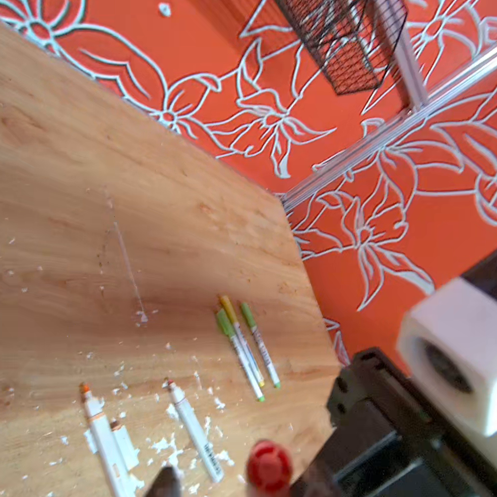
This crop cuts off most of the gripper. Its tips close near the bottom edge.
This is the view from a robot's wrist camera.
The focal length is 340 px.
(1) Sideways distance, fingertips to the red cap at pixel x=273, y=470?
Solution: right by 0.011 meters
